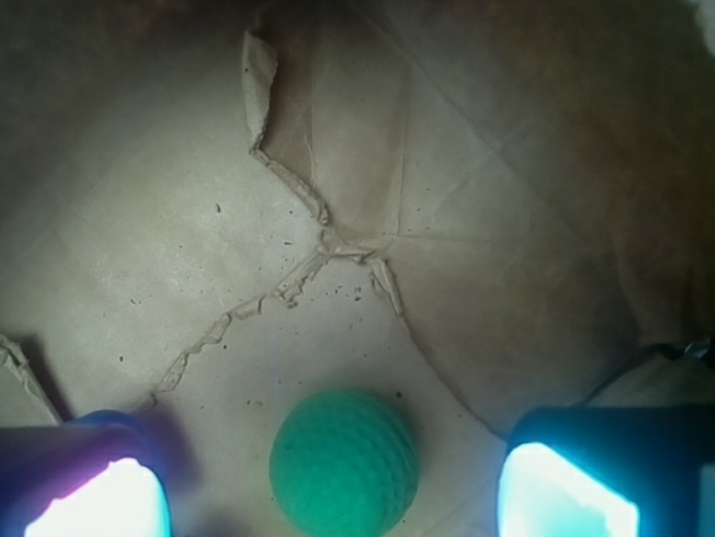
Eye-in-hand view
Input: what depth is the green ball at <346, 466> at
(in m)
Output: 0.111
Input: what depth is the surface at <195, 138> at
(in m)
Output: 0.146
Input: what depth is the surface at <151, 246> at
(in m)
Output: 0.147
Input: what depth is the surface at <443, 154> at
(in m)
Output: 0.145
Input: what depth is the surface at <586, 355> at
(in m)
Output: 0.143
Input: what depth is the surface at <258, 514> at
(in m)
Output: 0.142
